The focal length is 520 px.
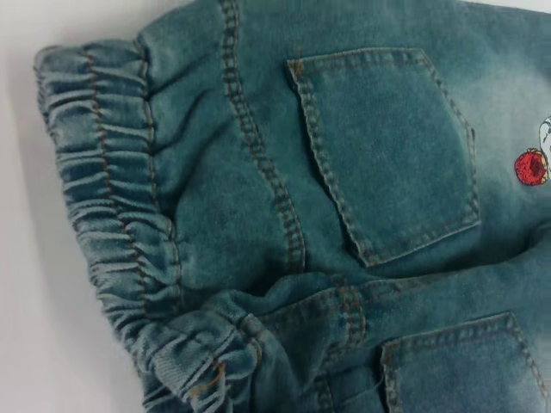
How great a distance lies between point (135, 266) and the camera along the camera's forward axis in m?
0.20

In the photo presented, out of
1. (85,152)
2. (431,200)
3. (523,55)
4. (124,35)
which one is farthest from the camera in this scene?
(523,55)

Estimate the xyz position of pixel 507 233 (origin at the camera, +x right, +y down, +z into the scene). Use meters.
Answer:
(0.146, 0.015, 0.325)

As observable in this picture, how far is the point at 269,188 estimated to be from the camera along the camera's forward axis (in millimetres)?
227

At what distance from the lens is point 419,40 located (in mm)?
319

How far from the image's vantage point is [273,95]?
0.25 m

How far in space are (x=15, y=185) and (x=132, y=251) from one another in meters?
0.05

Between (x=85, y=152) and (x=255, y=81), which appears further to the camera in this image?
(x=255, y=81)

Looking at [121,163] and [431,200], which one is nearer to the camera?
[121,163]

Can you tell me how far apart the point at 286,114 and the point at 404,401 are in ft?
0.49

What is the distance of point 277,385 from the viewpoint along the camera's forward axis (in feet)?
0.68

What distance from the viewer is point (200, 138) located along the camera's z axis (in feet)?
0.72

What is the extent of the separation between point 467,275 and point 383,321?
0.06m

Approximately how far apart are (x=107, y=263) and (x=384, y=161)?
157mm

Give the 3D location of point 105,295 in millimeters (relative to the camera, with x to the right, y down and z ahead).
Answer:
(-59, 31, 190)

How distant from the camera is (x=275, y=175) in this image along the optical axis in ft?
0.77

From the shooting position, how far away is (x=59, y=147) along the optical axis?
0.19 meters

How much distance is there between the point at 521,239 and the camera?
33.1 centimetres

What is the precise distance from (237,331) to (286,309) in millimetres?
28

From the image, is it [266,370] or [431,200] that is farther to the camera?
[431,200]

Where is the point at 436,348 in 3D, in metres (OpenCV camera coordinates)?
(0.085, 0.071, 0.268)

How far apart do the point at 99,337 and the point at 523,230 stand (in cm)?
26.4

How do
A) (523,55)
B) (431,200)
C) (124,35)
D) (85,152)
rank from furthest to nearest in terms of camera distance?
(523,55), (431,200), (124,35), (85,152)
